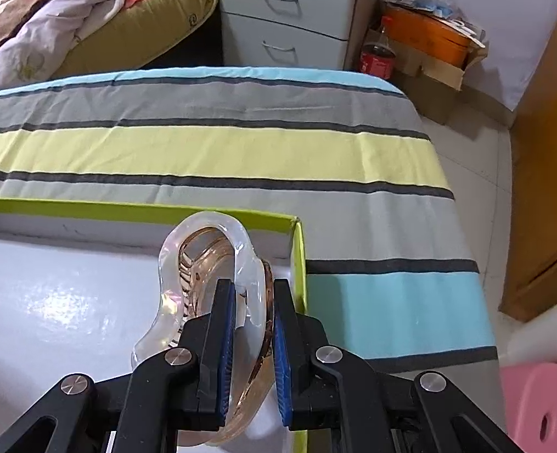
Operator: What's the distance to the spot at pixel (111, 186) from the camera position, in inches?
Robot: About 7.3 in.
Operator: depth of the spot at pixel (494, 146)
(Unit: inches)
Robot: About 39.6 in.
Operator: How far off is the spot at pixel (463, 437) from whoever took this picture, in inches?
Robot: About 2.1 in.
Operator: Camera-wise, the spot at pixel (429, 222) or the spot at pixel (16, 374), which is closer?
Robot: The spot at pixel (16, 374).
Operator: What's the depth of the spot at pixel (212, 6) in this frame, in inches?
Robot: About 31.3 in.
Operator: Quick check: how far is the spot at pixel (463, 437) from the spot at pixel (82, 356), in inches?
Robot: About 6.0 in.
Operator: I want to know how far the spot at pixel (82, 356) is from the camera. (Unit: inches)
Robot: About 5.1 in.
